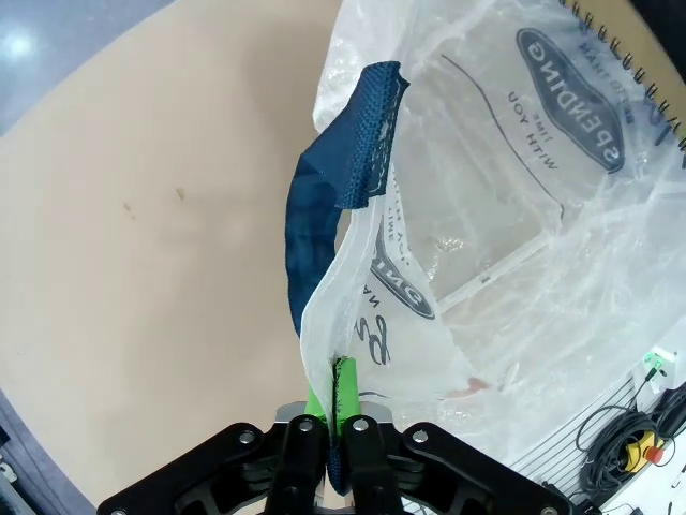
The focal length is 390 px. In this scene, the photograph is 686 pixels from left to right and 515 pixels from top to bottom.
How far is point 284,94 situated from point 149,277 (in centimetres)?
21.9

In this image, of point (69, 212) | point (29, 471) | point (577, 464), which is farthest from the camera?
point (29, 471)

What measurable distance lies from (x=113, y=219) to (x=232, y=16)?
0.765 feet

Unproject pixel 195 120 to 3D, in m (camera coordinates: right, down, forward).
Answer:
(-0.132, -0.137, 0.335)

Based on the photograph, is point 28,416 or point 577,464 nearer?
point 28,416

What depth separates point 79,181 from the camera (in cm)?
32.2

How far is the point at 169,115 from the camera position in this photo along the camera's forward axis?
33.0 centimetres

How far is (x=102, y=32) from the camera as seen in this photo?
30.1 centimetres

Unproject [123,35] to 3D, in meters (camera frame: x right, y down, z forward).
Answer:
(-0.216, -0.235, 0.307)

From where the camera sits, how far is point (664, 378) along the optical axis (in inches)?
21.06

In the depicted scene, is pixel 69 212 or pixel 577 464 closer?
pixel 69 212

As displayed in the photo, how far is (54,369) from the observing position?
0.341 metres

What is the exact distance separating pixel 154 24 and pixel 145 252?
0.770 feet

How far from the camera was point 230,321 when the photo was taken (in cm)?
36.8

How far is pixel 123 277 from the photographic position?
0.344 meters

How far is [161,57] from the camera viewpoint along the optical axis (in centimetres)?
31.9

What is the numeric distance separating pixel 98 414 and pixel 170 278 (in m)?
0.187
